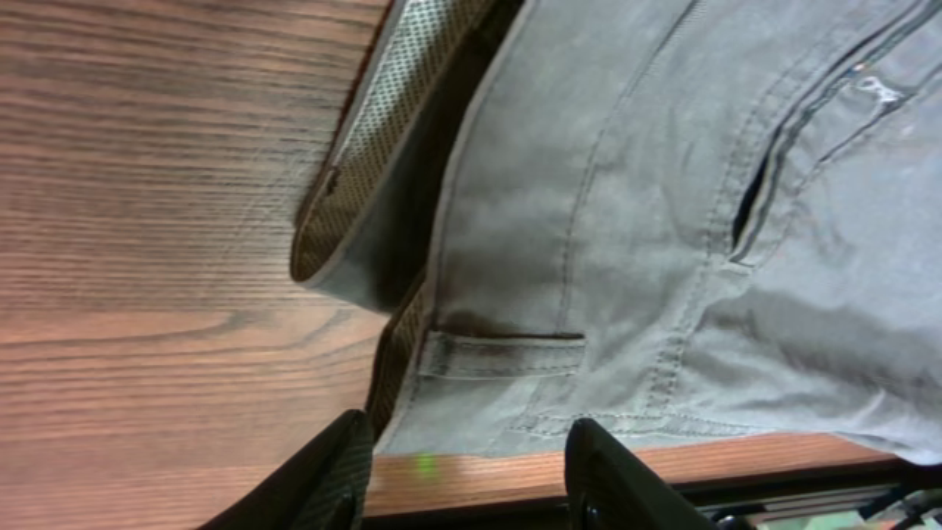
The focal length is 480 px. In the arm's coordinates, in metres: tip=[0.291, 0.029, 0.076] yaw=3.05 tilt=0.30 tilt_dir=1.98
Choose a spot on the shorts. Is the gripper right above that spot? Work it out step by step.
Shorts: pixel (664, 221)
Where the gripper would land: (444, 280)
Offset right in the image ≈ 0.071 m
Offset up in the image ≈ 0.000 m
Image right, in the arm's axes = (cos(yaw), sin(yaw)) = (cos(3.05), sin(3.05)) = (-0.996, 0.091)
Image up, in the arm's axes = (-sin(yaw), cos(yaw)) = (-0.091, -0.996)
Move = offset right × image right + offset up × image up = 0.071 × (-0.996, 0.091) + 0.000 × (-0.091, -0.996) = (-0.071, 0.006) m
Target = tip + move = (0.291, 0.029) + (-0.071, 0.006) = (0.220, 0.035) m
Distance to move = √((-0.071)² + 0.006²) = 0.071 m
Lined up (within 0.02 m)? 0.071 ≥ 0.02, so no
